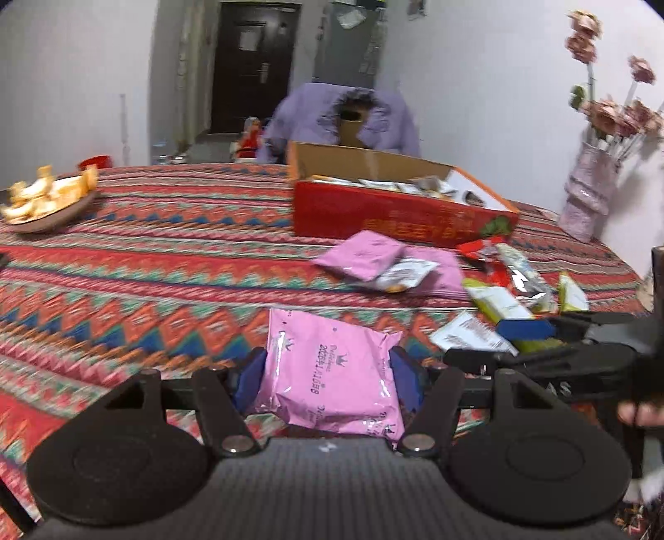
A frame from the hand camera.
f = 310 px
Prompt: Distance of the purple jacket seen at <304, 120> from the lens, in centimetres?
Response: 109.0 cm

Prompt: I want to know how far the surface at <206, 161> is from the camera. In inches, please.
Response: 116.4 in

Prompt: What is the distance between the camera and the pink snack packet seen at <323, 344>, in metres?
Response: 0.153 m

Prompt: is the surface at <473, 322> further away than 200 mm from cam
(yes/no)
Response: yes

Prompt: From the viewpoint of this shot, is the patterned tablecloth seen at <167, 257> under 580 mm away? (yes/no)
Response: yes

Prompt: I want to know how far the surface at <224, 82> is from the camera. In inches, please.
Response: 146.0 in

